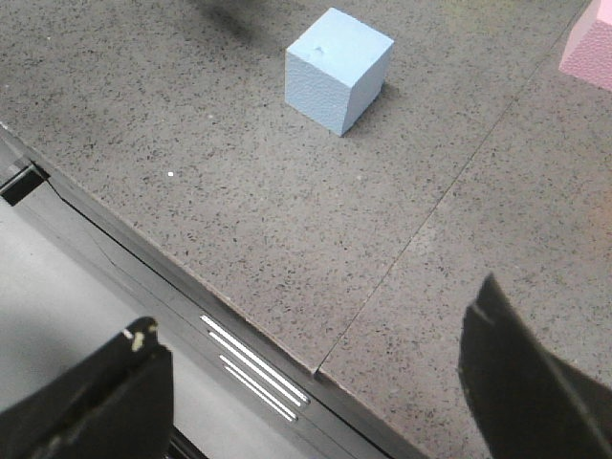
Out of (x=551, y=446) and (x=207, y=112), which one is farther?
(x=207, y=112)

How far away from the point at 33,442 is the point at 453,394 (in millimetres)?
286

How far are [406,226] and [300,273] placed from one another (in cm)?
9.0

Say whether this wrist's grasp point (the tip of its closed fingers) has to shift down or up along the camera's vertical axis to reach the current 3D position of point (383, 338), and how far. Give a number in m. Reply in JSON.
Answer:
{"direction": "down", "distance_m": 0.049}

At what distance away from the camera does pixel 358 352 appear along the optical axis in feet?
1.025

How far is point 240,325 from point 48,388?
0.271 metres

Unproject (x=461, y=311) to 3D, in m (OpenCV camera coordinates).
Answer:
(0.111, 0.065, 0.331)

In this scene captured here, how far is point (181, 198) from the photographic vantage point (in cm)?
35.6

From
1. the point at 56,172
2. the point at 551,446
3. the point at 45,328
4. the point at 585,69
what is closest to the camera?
the point at 551,446

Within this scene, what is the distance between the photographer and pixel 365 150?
388mm

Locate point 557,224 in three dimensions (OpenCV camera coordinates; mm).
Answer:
(198, 5, 368)

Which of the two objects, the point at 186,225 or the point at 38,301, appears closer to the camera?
the point at 186,225

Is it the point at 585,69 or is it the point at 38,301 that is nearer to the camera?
the point at 585,69

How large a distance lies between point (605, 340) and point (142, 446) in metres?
0.336

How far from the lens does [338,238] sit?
34.9cm

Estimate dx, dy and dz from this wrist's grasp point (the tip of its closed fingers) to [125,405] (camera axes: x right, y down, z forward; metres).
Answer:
(-0.037, 0.004, -0.024)

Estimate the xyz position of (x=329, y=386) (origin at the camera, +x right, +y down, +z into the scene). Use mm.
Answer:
(18, 113, 317)

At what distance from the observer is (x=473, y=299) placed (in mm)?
335

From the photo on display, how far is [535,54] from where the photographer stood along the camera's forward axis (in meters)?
0.454

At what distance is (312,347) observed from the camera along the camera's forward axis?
1.022 feet

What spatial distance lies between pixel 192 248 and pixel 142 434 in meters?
0.244

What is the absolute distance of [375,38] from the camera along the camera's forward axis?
0.363 meters

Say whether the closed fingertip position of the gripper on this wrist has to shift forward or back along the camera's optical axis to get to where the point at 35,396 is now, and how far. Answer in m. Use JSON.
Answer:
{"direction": "back", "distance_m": 0.037}

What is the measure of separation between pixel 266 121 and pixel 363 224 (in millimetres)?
121

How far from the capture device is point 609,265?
1.166ft

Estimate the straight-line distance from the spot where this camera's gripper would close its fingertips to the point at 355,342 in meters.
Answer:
0.208

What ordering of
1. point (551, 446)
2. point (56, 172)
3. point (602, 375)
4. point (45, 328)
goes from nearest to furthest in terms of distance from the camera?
point (551, 446) < point (602, 375) < point (56, 172) < point (45, 328)
